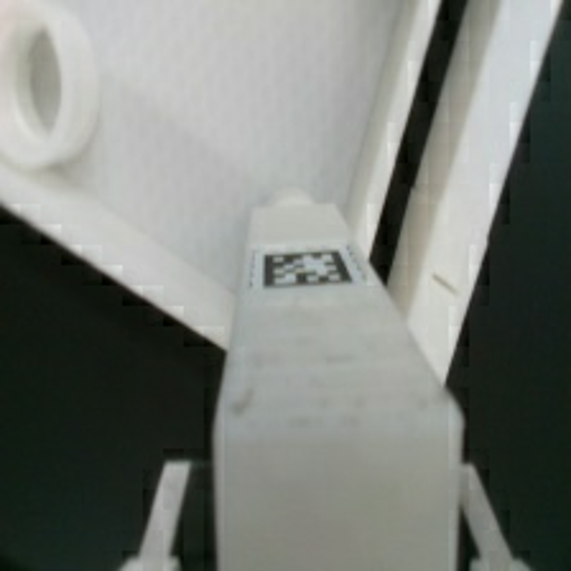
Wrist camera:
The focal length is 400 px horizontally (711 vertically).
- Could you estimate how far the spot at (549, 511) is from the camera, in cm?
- The depth is 20.2 centimetres.
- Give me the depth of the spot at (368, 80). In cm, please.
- Somewhere near 17.0 centimetres.
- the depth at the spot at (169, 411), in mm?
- 186 millimetres.
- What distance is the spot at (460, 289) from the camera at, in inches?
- 6.1 inches from the camera.
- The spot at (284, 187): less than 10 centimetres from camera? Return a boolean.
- false
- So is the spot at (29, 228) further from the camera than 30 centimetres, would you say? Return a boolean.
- false
